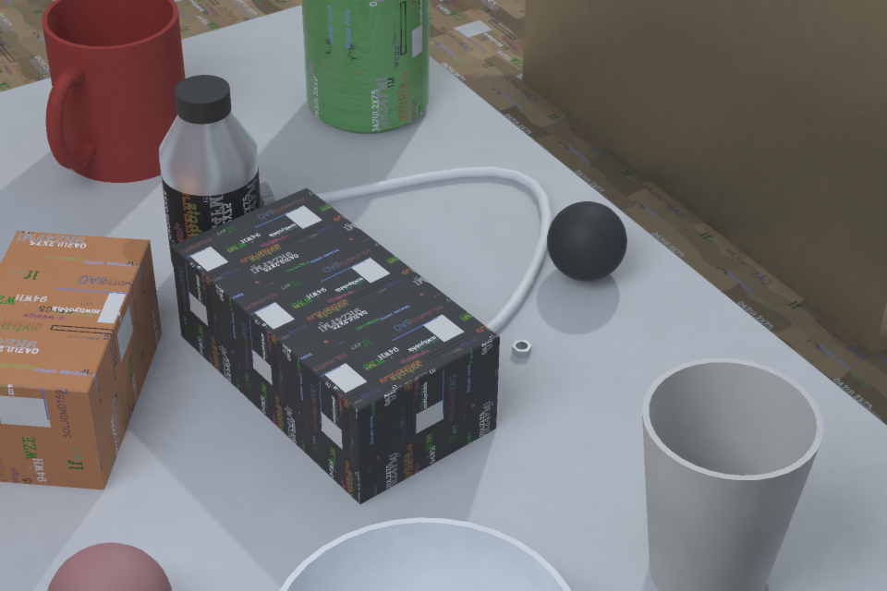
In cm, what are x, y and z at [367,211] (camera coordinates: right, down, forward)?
(-4.8, -5.2, 102.8)

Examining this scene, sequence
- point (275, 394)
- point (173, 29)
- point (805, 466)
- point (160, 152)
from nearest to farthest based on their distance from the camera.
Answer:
point (805, 466), point (275, 394), point (160, 152), point (173, 29)

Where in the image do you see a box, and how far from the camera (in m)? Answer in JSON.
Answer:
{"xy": [337, 342], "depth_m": 0.828}

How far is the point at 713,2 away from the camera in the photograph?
2.016 meters

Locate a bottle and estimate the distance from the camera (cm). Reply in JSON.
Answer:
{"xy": [206, 162], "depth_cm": 89.9}

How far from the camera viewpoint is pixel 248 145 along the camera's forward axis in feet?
2.997

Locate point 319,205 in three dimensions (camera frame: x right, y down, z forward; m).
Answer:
(-0.069, -0.050, 0.921)

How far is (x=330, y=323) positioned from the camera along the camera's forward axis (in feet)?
2.755

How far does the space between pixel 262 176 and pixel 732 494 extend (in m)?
0.452

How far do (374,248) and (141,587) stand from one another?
0.247 meters

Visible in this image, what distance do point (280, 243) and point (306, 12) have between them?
0.228 metres

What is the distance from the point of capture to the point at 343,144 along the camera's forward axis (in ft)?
3.568

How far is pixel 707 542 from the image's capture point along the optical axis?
737mm

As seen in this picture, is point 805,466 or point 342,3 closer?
point 805,466

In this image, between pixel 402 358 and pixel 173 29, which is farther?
pixel 173 29

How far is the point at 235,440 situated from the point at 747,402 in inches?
10.63

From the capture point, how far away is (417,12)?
3.457ft

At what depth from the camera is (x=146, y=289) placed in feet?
2.922

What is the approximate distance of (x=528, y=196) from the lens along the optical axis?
1.043 m
